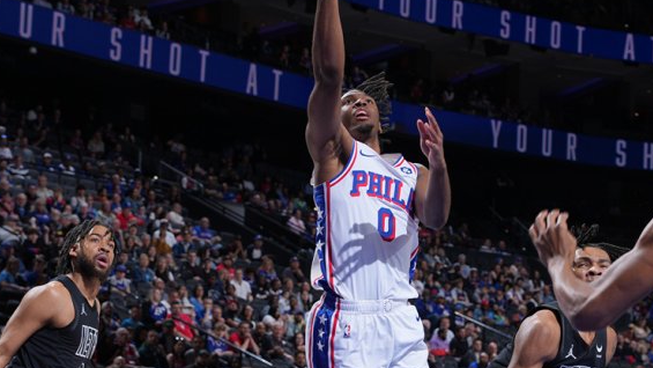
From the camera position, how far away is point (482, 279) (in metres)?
29.7

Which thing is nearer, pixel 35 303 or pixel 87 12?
pixel 35 303

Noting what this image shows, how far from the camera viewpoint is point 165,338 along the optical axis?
60.9ft

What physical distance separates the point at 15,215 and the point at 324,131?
15436mm

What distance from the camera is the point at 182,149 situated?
31016 mm

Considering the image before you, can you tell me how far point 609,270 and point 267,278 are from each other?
1903 centimetres

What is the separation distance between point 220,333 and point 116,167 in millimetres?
8936

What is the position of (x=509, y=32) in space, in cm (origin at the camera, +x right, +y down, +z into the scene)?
(474, -391, 3475)

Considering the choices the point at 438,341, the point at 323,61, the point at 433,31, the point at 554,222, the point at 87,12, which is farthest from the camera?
the point at 433,31

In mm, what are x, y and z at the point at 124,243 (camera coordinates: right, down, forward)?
(-3203, 945, 21260)

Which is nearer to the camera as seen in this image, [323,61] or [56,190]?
[323,61]

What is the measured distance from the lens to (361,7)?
32.5 meters

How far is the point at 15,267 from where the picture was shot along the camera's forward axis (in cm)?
1828

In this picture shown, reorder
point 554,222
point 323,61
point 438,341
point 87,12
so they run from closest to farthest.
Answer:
point 554,222 < point 323,61 < point 438,341 < point 87,12

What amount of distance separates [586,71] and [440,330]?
59.3 ft

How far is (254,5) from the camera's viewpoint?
3542 cm

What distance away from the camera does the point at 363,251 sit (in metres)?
6.50

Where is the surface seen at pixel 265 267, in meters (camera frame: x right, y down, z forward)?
(-1.06, 1.46, 23.27)

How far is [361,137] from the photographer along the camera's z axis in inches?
267

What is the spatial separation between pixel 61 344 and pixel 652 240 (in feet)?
11.5

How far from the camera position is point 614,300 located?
13.6 ft

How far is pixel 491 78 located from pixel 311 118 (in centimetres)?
3375

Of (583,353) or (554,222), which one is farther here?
(583,353)
